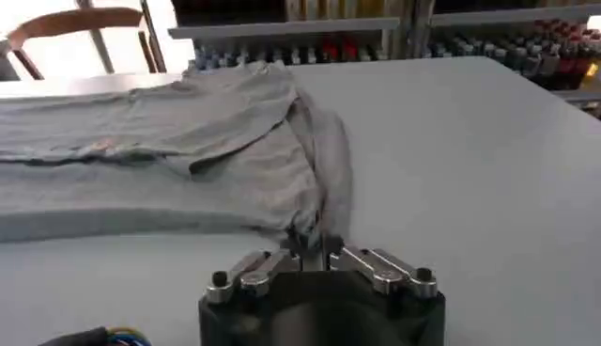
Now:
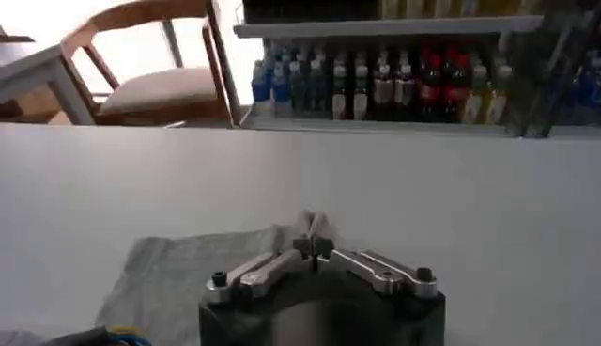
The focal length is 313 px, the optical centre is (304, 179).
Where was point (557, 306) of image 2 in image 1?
[346, 106]
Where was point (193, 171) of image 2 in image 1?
[165, 89]
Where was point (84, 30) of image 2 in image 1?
[15, 36]
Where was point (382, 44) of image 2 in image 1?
[294, 44]
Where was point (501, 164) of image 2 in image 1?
[339, 72]
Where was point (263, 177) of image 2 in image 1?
[209, 87]
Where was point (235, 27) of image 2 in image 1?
[169, 30]
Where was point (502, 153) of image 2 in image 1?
[341, 68]
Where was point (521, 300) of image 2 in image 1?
[332, 106]
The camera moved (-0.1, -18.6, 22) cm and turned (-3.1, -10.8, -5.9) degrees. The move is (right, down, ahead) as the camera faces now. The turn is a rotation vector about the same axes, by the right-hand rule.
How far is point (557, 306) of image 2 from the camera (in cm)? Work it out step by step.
In image 1: (346, 106)
Lens distortion: small
With the camera's turn undone = (346, 106) rotated by (3.1, 10.8, 5.9) degrees = (418, 92)
Parallax in y = 92 − 306 = -214 px
Pixels from centre = 92 − 179 = -87 px
Depth = (focal length × move down − pixels from centre × move ahead) ÷ parallax = (313 × (-18.6) − (-87) × 22) ÷ (-214) = (-5821.8 − (-1914)) ÷ (-214) = -3907.8 ÷ (-214) = 18.3 cm
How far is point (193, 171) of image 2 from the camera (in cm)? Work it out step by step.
In image 1: (165, 89)
Lens distortion: small
With the camera's turn undone = (165, 89) rotated by (3.1, 10.8, 5.9) degrees = (239, 66)
Parallax in y = 66 − 171 = -105 px
Pixels from centre = 66 − 179 = -113 px
Depth = (focal length × move down − pixels from centre × move ahead) ÷ parallax = (313 × (-18.6) − (-113) × 22) ÷ (-105) = (-5821.8 − (-2486)) ÷ (-105) = -3335.8 ÷ (-105) = 31.8 cm
